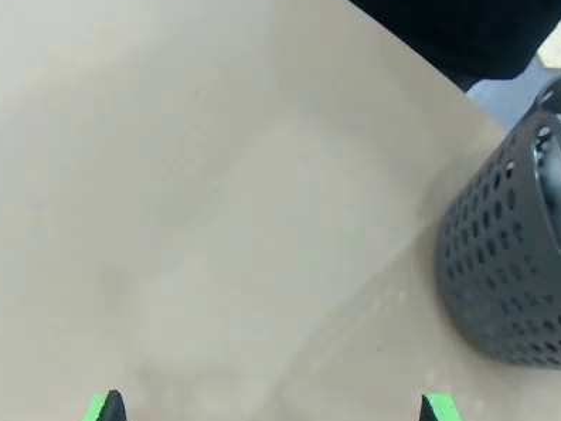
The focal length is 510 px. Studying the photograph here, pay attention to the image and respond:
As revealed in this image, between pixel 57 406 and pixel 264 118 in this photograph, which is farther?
pixel 264 118

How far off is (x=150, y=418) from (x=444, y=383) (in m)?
0.27

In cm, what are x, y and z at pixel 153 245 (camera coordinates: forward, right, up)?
(44.5, -11.2, -3.0)

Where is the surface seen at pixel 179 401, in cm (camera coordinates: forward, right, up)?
(40.5, -8.5, -15.9)

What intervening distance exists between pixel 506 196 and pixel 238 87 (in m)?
0.29

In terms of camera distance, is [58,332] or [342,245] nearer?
[58,332]

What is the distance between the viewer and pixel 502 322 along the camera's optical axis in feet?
1.26

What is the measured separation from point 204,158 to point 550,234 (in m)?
0.31

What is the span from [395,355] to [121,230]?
10.85 inches

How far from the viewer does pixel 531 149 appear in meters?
0.32

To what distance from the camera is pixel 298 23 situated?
55.8cm

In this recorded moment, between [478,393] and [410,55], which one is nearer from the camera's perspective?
[478,393]

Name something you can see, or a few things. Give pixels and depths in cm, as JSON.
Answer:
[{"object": "basket", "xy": [517, 278], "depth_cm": 34.5}]

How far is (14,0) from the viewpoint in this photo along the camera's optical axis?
1.652 ft

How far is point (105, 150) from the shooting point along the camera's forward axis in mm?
465

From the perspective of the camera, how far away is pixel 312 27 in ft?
1.84

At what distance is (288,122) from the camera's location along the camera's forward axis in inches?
20.16

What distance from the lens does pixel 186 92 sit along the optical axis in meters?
0.50
